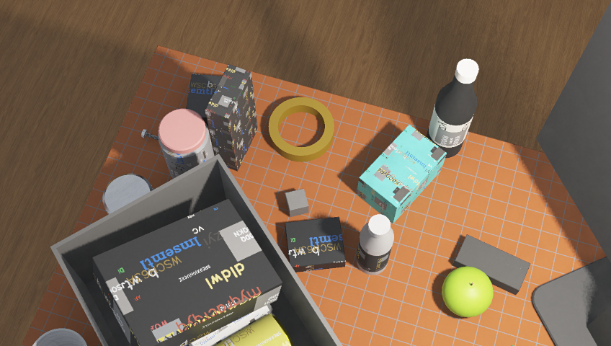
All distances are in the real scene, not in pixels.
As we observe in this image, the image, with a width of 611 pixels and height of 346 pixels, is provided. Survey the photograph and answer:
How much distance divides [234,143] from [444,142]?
32.7 centimetres

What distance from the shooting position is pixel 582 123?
44.11 inches

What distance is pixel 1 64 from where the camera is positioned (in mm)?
2455

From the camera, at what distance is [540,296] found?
1.302 m

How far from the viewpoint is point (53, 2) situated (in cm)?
254.0

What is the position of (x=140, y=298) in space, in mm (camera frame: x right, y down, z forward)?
(-209, 159, 1099)

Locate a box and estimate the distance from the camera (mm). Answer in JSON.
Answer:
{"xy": [315, 244], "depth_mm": 1317}

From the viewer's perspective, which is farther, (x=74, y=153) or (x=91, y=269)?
(x=74, y=153)

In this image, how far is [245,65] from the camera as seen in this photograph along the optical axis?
2452mm

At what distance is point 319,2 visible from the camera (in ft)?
8.329

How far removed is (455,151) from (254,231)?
0.360m

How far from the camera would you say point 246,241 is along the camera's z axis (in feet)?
3.842

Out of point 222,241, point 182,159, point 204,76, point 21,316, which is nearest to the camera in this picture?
point 222,241

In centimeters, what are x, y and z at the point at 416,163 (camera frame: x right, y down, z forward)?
(16.8, -1.4, 132.6)

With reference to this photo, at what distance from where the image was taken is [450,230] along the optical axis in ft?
4.448

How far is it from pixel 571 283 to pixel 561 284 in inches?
0.56

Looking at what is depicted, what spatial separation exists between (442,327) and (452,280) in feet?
0.264

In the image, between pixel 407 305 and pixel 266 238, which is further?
pixel 407 305
